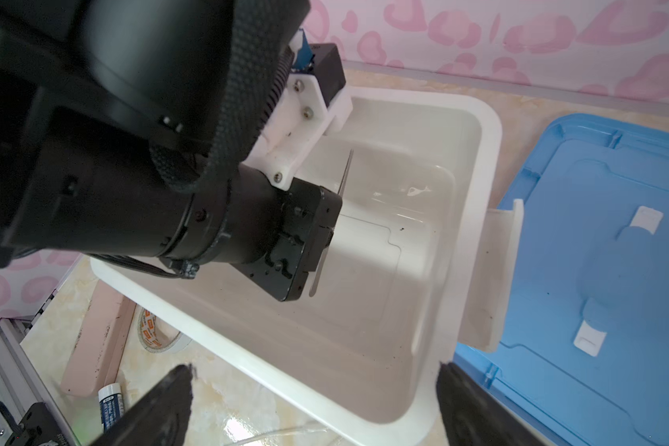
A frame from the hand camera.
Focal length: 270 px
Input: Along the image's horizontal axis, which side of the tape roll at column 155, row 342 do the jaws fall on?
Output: right
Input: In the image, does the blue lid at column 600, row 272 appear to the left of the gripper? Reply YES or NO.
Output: NO
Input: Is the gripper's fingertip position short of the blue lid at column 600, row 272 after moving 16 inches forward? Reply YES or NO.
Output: NO
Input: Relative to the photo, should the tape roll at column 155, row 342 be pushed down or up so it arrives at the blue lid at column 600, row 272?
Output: up
